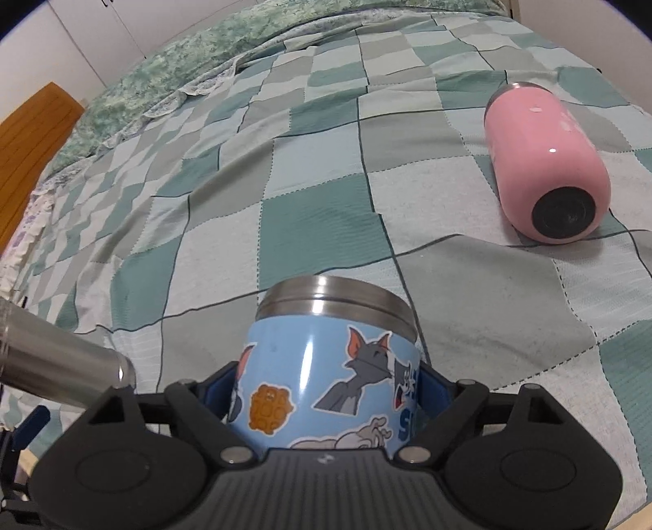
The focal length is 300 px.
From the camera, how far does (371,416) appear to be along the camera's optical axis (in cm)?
8.8

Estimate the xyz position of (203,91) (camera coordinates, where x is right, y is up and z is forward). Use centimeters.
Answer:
(-32.6, 53.1, 61.3)

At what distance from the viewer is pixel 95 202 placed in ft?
1.718

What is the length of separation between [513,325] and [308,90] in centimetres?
44.5

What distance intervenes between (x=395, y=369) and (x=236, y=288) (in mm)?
170

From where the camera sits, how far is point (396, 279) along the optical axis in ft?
0.637

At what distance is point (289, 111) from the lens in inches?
13.92

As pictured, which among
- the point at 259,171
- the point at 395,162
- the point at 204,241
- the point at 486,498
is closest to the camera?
the point at 486,498

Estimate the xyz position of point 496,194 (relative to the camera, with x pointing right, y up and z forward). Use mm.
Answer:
(131, 78, 202)

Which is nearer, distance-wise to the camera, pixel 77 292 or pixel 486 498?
pixel 486 498

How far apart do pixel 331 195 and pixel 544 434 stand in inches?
9.48

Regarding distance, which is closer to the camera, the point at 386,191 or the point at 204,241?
the point at 386,191

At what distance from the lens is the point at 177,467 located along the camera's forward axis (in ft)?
0.162

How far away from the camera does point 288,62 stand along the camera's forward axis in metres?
0.521

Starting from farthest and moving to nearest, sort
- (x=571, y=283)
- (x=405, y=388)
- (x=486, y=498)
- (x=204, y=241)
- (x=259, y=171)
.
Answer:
(x=259, y=171) > (x=204, y=241) > (x=571, y=283) > (x=405, y=388) > (x=486, y=498)

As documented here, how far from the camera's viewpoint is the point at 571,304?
0.140m

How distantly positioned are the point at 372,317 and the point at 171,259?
257mm

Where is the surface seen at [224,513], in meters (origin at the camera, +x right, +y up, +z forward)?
(-0.018, -0.038, 0.040)

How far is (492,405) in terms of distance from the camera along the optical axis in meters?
0.081

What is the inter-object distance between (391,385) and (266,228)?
0.202 m

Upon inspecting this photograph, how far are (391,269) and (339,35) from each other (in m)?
0.697

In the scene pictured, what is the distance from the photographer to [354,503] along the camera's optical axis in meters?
0.044

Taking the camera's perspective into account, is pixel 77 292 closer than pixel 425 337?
No
